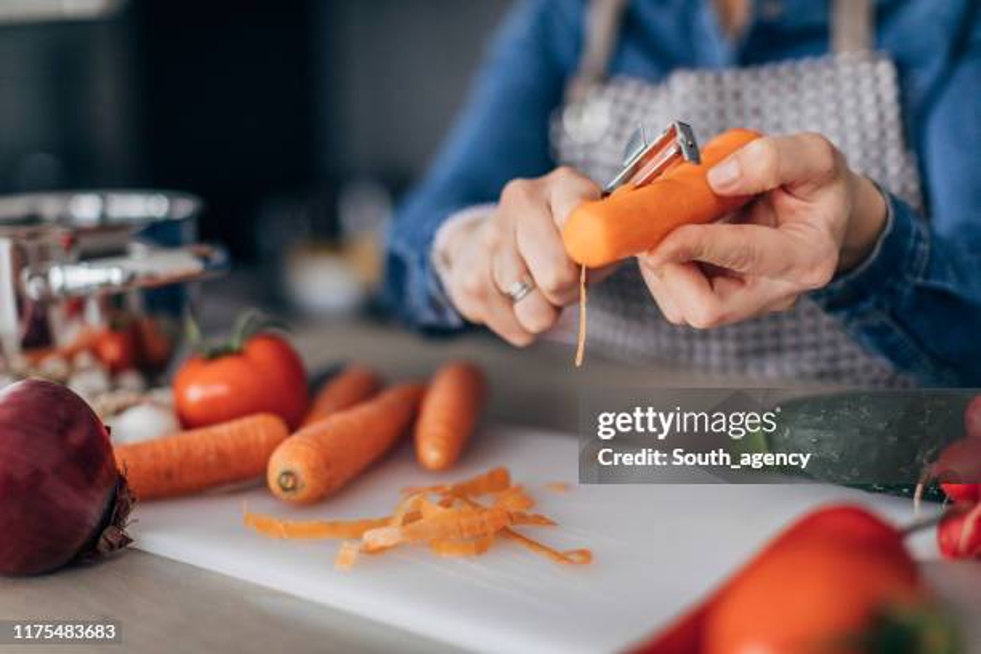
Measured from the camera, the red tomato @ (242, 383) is 1034 mm away.
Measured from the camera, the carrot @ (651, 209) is 833 mm away.
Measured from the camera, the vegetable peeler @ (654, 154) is 850 mm away.
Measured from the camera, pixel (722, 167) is 860 mm away.
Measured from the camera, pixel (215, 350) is 1062 mm away.
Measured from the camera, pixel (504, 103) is 1469 mm away.
